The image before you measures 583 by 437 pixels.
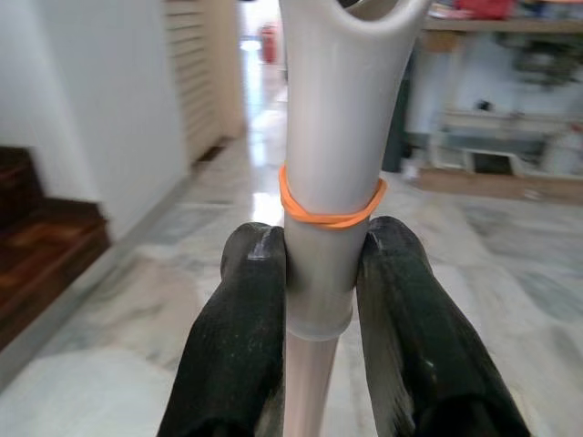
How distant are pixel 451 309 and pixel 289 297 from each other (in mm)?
46

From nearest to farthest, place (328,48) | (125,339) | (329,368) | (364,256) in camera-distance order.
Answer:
(328,48) → (364,256) → (329,368) → (125,339)

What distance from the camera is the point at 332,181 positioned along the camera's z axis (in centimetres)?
7.2

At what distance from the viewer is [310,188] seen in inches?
2.95

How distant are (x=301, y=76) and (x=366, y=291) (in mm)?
48

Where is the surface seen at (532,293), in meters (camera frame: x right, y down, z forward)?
(0.737, 0.243, 1.156)

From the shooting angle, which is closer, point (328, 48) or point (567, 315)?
point (328, 48)

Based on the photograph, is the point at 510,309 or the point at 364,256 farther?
the point at 510,309

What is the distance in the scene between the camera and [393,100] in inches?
2.69

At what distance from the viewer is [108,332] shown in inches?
40.04

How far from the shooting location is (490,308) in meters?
1.102

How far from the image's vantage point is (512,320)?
106.4 cm

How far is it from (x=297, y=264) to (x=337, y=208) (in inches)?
0.82

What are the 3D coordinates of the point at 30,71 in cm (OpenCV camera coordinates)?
(-67.1, -36.5, 93.9)

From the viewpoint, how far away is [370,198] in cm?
7.9

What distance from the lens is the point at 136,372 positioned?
920 millimetres

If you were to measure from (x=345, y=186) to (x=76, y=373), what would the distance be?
108.3cm

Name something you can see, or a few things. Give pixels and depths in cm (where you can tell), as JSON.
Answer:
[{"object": "handle", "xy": [332, 137], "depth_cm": 6.8}, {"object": "orange rubber band", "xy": [328, 219]}]
